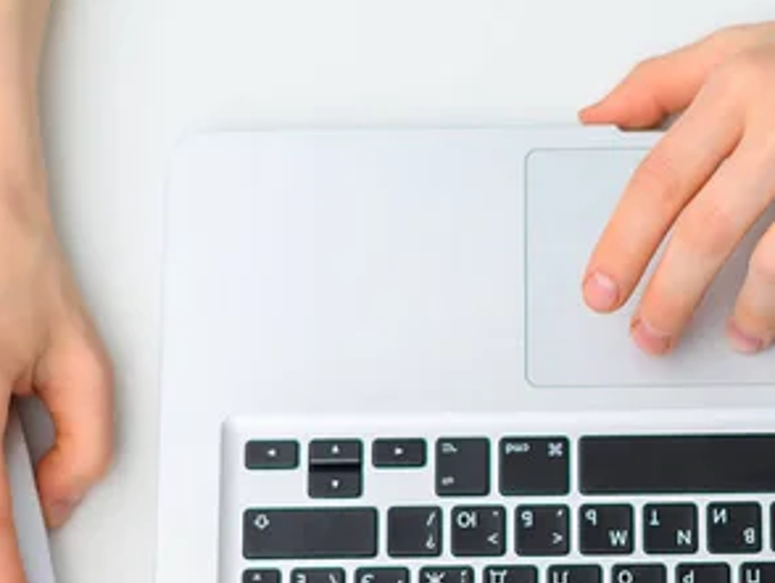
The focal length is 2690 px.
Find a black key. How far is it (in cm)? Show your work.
Position in the image: (309, 534)
Opposite edges: (243, 534), (375, 534)
Size in pixels = 375 - 243 = 132 px
Actual size ≈ 3.8 cm
Distance from the camera = focal length · actual size / size in pixels = 2690 · 3.8 / 132 = 77.4 cm
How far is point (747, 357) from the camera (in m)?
0.80
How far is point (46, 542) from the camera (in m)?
0.80
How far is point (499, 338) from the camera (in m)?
0.81
